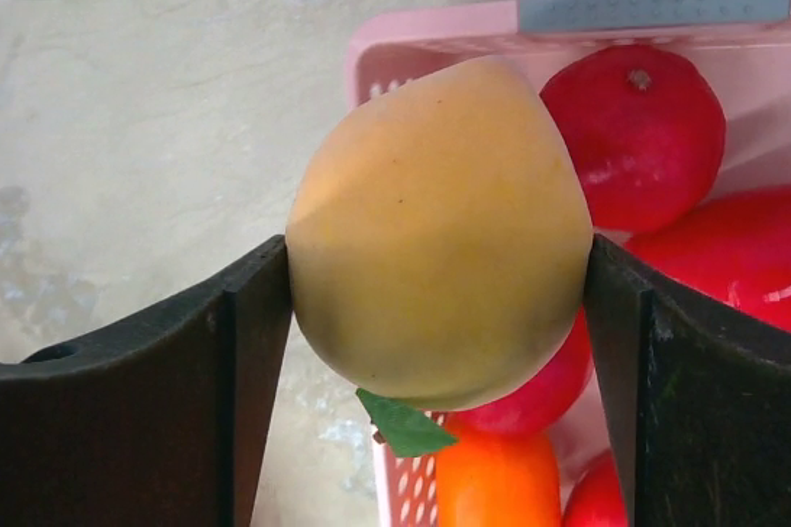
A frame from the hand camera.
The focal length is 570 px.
Query: A gripper starting at the camera moves straight at a fixed speed. Which of the yellow fruit seen at [441, 233] or the orange seen at [496, 479] takes more time to reach?
Result: The orange
Query: If a depth cutoff kept only the closer of the orange seen at [496, 479] and the yellow fruit seen at [441, 233], would the orange seen at [496, 479] be kept?
Result: No
